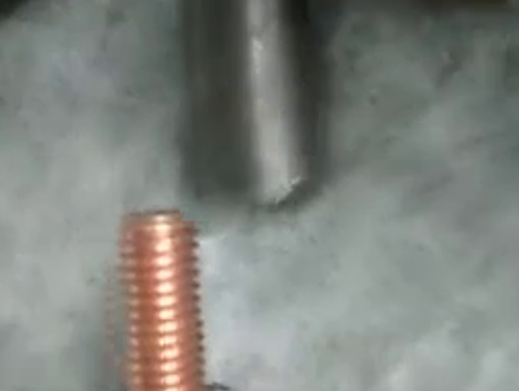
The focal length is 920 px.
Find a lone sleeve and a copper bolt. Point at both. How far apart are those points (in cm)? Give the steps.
Lone sleeve: pixel (246, 78), depth ≈ 12.2 cm
Copper bolt: pixel (162, 308), depth ≈ 11.3 cm
Offset across the image ≈ 3.2 cm
Depth offset = 12.2 - 11.3 = 0.9 cm
Distance = sqrt(offset across the image^2 + depth offset^2) = sqrt(3.2^2 + 0.9^2) = 3.3 cm
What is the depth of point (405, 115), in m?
0.127
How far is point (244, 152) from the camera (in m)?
0.123
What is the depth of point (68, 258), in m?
0.152
